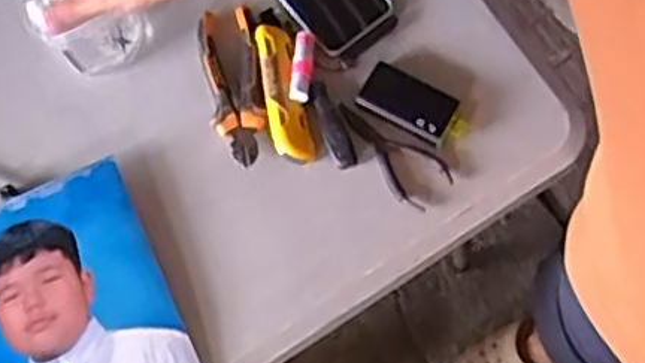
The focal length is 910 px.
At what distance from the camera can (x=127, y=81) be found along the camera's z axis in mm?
817

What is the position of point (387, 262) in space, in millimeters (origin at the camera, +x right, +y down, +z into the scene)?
(55, 67, 758)

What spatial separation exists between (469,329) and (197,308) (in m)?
0.775

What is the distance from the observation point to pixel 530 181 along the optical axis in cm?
77.0

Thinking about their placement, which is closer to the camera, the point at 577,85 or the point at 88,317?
the point at 88,317

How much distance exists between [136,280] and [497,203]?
0.308m

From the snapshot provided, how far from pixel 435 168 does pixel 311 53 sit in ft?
0.488

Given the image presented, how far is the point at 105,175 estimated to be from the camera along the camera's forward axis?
78.7 cm

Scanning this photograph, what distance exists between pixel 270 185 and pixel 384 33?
17.0cm

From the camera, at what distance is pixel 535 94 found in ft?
2.568

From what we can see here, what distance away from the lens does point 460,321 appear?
1.453 meters

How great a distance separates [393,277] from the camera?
75.6cm

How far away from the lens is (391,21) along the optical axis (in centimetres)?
80.8

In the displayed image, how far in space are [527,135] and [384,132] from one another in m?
0.124

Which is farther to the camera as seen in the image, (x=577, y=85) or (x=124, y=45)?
(x=577, y=85)

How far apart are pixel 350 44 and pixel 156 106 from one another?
7.10 inches

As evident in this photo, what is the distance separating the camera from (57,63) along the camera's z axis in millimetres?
822

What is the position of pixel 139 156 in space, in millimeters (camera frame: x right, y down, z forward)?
(-158, -22, 801)

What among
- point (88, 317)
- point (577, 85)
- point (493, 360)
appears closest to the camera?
point (88, 317)

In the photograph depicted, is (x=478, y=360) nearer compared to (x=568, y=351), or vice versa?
(x=568, y=351)

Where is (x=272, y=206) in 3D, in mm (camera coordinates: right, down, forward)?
(-42, 22, 784)

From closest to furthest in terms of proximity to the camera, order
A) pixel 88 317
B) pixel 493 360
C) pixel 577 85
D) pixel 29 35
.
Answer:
1. pixel 88 317
2. pixel 29 35
3. pixel 493 360
4. pixel 577 85

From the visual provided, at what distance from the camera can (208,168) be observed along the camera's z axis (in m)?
0.797
